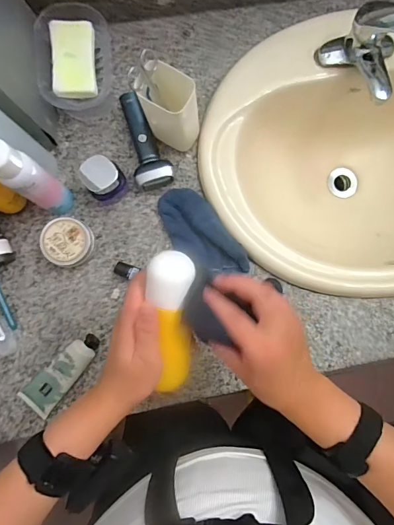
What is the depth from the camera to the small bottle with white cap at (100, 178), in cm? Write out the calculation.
Edges: (87, 159), (118, 198)
Physical size parallel to the image plane ≈ 7.4 cm
Size in the image = sqrt((118 - 87)^2 + (198 - 159)^2) = 50 px
Focal length ≈ 380 px
Distance from the camera = focal length * physical size / size in the image = 380 * 7.4 / 50 = 56.2 cm
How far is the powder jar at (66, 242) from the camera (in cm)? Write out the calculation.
Edges: (38, 242), (94, 242)
Physical size parallel to the image plane ≈ 8.1 cm
Size in the image = 94 - 38 = 56 px
Distance from the camera = focal length * physical size / size in the image = 380 * 8.1 / 56 = 55.0 cm
